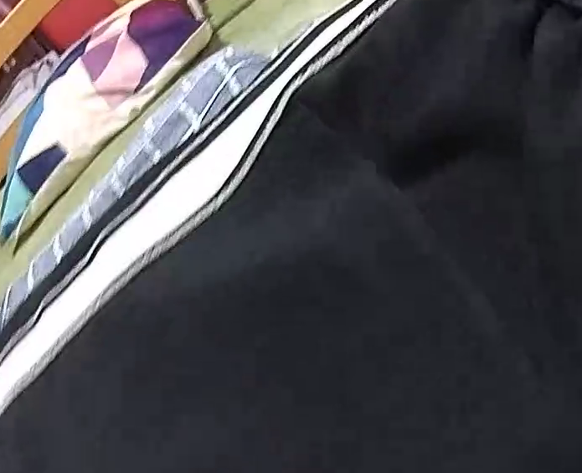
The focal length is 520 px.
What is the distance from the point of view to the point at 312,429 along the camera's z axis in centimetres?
12.3

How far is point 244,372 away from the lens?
145 mm

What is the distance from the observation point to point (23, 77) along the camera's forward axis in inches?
70.46

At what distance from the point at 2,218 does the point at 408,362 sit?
0.62 metres

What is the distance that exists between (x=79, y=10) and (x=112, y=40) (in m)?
1.53

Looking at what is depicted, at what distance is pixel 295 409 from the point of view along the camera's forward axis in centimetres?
13.0

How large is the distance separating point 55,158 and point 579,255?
0.59m

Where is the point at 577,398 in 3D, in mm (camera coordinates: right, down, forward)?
(59, 31, 91)

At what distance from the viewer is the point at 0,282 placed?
0.57 meters

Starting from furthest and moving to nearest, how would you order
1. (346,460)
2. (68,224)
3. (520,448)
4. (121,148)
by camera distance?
(121,148) → (68,224) → (346,460) → (520,448)

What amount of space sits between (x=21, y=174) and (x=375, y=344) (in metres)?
0.59

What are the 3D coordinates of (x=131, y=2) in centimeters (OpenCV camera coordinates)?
(-24.5, -36.6, 70.8)

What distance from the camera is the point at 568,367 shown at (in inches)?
3.75

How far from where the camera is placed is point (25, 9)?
2.490 ft

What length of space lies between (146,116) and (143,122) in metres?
0.01

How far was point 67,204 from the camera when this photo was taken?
0.55 metres

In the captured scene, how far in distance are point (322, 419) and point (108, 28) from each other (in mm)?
675

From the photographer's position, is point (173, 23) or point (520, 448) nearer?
point (520, 448)

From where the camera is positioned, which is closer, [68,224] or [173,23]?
[68,224]

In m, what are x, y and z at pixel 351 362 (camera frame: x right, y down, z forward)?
(0.015, 0.032, 0.128)

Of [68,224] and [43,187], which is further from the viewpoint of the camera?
[43,187]

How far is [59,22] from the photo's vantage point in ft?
5.95

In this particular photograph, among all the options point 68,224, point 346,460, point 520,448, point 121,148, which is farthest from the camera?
point 121,148
